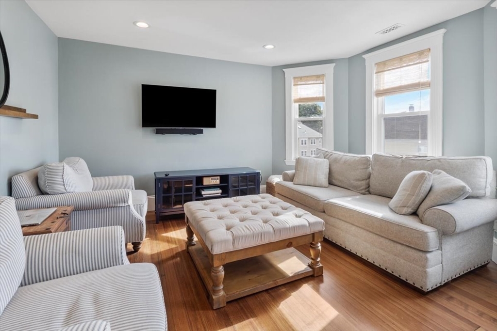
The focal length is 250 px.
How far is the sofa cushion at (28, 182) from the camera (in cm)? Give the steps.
Edge pixels: (11, 195), (42, 166)
Real size ~ 33.6 cm
Apparent size = sqrt((42 - 11)**2 + (195 - 166)**2) = 42 px
Depth = focal length * real size / apparent size = 250 * 33.6 / 42 = 200.0 cm
